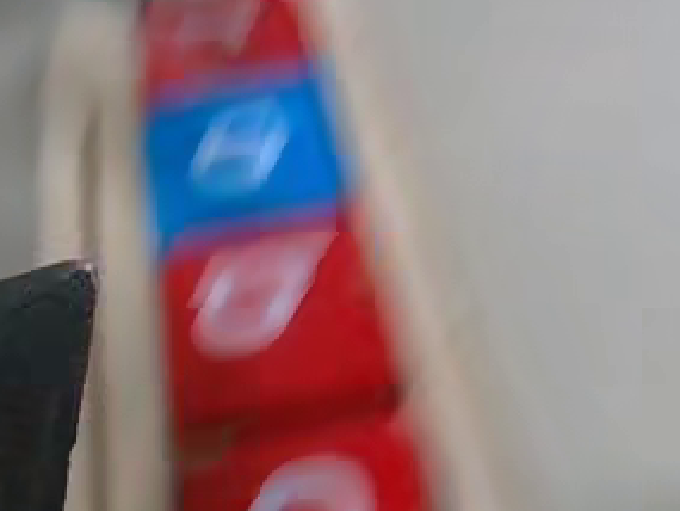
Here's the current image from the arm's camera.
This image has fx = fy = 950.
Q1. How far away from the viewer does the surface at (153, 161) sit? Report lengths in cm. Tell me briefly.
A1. The z-distance from the camera to the surface at (153, 161) is 14.4 centimeters.

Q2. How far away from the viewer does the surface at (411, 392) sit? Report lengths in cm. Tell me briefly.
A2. The z-distance from the camera to the surface at (411, 392) is 11.7 centimeters.

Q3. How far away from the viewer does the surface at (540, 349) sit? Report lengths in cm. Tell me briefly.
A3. The z-distance from the camera to the surface at (540, 349) is 12.8 centimeters.

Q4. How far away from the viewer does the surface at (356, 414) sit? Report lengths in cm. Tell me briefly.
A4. The z-distance from the camera to the surface at (356, 414) is 11.5 centimeters.

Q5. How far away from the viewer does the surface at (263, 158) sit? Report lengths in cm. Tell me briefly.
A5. The z-distance from the camera to the surface at (263, 158) is 14.2 centimeters.

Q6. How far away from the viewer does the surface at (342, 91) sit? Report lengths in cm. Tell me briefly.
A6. The z-distance from the camera to the surface at (342, 91) is 15.2 centimeters.

